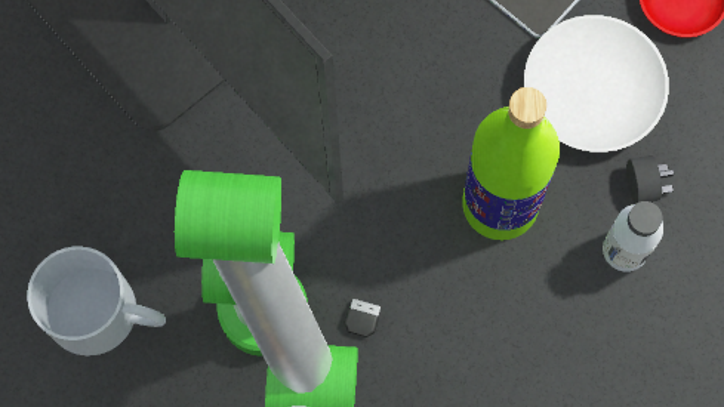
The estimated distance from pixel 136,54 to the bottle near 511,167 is 0.45 meters.
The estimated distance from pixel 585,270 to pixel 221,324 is 0.36 meters.
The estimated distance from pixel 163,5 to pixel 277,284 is 0.39 meters.
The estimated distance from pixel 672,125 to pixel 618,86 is 0.07 meters.
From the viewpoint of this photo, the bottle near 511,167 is 1.36 meters away.
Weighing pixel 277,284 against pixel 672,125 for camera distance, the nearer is pixel 277,284.
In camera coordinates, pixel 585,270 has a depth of 1.55 meters.
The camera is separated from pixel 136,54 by 1.60 meters.
